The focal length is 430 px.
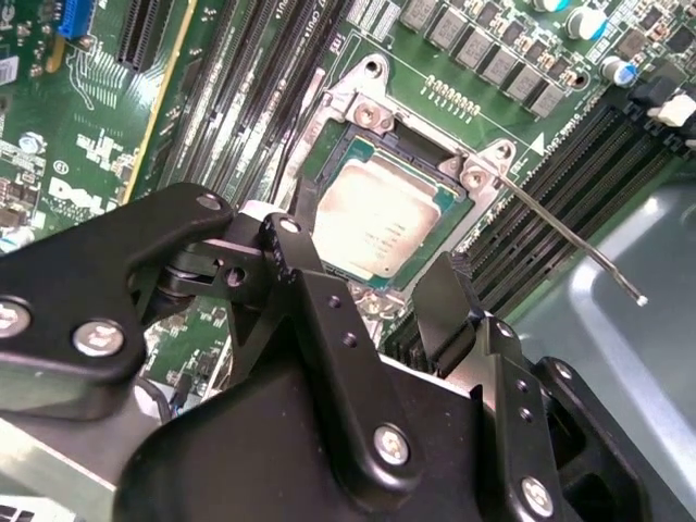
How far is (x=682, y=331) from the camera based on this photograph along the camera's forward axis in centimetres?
14.2

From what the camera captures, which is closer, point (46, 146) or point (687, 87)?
point (687, 87)

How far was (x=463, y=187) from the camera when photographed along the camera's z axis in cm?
16.1

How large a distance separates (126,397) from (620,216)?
0.185 m

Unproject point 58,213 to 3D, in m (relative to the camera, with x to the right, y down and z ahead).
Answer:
(-0.115, -0.018, 0.169)

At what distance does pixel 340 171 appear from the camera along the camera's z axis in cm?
15.4

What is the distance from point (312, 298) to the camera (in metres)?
0.084

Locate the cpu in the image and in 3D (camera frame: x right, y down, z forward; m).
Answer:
(375, 224), at (0.011, -0.013, 0.164)

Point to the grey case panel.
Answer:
[631, 359]

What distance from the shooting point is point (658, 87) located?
0.128 m

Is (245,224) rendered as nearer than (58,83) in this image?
Yes

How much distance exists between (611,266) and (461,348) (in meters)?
0.094

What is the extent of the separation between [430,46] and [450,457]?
0.120 m

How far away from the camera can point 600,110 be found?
14.7 cm

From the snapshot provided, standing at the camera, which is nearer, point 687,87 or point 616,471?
point 616,471

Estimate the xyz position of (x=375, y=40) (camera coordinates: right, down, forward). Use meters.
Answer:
(0.009, -0.069, 0.135)

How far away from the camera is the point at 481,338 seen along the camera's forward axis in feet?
0.372

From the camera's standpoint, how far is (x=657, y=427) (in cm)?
13.4

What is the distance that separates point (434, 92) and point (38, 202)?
0.156 metres
